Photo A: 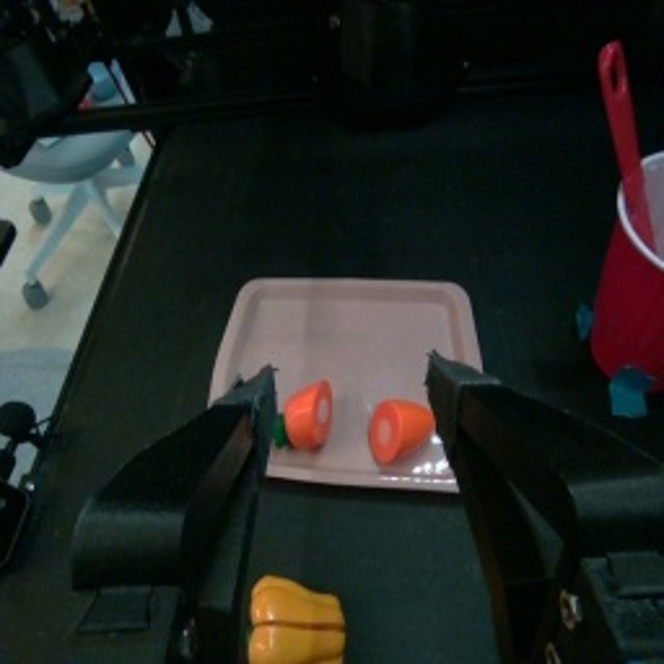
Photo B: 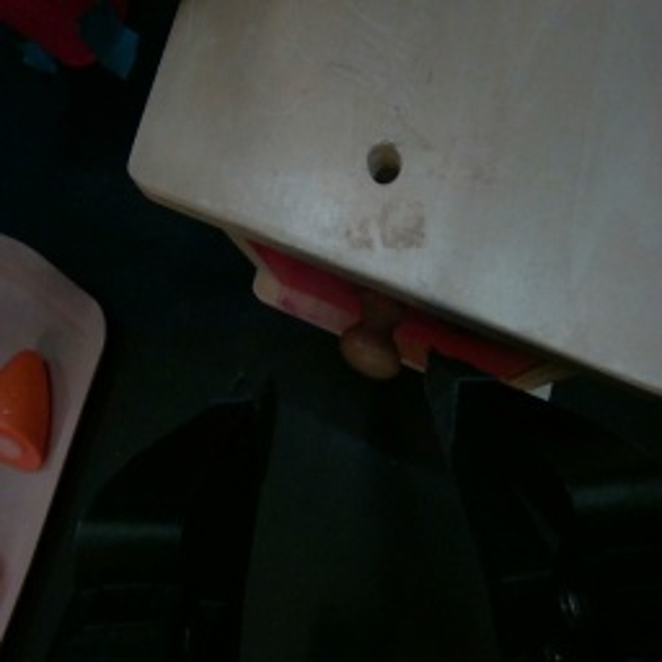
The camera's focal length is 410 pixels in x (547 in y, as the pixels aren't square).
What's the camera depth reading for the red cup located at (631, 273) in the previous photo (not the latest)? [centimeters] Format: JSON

{"result_cm": 26.2}

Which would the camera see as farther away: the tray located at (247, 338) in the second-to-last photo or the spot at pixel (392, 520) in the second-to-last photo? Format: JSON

{"result": "tray located at (247, 338) in the second-to-last photo"}

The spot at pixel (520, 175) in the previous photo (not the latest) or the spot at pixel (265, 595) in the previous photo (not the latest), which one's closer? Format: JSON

{"result": "spot at pixel (265, 595) in the previous photo (not the latest)"}

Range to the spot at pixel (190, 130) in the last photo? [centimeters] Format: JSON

{"result_cm": 11.3}

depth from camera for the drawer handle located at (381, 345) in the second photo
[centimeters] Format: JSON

{"result_cm": 15.4}

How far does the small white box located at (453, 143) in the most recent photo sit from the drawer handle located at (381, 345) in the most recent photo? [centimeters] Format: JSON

{"result_cm": 6.6}

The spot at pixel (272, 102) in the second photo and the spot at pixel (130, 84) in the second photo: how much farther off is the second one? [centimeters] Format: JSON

{"result_cm": 14.9}

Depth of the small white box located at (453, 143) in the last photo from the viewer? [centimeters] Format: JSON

{"result_cm": 10.3}

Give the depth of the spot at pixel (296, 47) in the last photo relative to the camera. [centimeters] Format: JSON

{"result_cm": 11.2}

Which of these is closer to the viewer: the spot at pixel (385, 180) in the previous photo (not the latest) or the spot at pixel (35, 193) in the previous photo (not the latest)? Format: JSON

{"result": "spot at pixel (385, 180) in the previous photo (not the latest)"}

